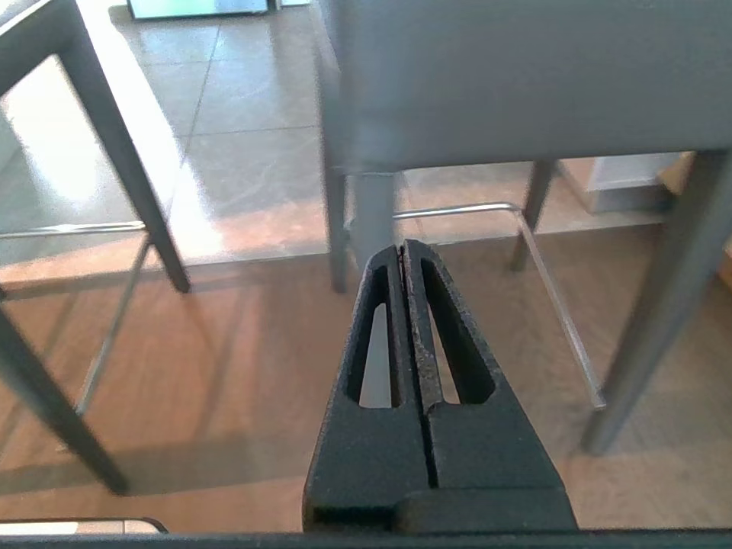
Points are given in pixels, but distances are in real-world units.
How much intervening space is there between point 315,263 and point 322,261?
0.050 feet

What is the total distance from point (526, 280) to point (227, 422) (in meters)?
0.64

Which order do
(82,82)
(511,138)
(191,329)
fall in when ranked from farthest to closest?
(191,329)
(82,82)
(511,138)

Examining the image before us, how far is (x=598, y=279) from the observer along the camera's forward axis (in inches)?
39.66

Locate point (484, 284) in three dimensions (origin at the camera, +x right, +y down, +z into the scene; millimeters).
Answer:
(245, 20, 1005)

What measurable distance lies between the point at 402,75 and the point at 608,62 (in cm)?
14.5

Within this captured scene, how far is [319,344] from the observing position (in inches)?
35.67

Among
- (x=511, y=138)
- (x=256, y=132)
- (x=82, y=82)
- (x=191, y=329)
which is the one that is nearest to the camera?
(x=511, y=138)

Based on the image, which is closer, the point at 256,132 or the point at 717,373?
the point at 717,373

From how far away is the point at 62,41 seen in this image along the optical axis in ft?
1.93

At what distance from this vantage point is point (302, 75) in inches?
68.68

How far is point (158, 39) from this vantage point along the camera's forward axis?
2043 millimetres

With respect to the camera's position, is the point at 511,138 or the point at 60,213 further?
the point at 60,213

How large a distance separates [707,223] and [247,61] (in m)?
1.75

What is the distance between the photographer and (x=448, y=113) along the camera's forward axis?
0.35m

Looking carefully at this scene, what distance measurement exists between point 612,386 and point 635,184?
58.4 cm

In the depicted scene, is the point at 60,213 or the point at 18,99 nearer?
the point at 60,213

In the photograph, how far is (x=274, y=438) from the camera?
776 mm

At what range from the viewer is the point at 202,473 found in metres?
0.74

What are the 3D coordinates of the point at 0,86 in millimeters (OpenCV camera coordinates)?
(-364, -188, 487)

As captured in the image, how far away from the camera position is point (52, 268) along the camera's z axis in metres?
1.05

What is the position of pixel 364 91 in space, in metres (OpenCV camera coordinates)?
(0.000, -0.124, 0.335)

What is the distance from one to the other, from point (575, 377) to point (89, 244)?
1.05 m
